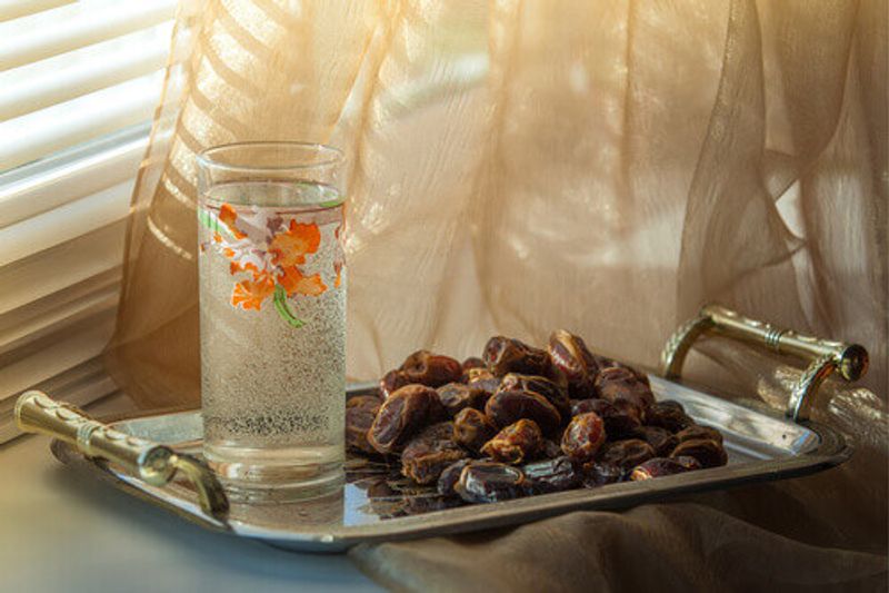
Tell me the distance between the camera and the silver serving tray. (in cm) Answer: 96.4
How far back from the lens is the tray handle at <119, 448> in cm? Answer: 93.3
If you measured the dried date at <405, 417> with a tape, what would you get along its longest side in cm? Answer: 3.6
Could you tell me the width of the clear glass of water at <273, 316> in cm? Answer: 5.8
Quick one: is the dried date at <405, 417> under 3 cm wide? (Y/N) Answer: Y
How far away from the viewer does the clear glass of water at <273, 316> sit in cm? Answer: 95.2
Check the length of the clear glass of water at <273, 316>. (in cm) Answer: 14.5
